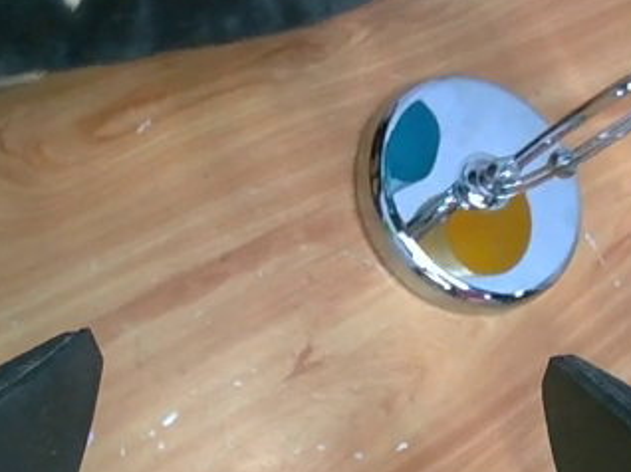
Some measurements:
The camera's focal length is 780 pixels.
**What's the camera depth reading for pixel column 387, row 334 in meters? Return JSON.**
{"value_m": 0.430}

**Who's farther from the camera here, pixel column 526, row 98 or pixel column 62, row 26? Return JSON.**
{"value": "pixel column 526, row 98"}

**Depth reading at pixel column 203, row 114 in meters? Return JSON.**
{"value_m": 0.427}

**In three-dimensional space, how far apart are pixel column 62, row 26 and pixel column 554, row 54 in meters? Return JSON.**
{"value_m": 0.367}

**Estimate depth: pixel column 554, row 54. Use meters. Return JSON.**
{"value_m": 0.535}

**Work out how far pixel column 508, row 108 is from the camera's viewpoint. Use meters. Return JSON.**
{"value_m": 0.476}

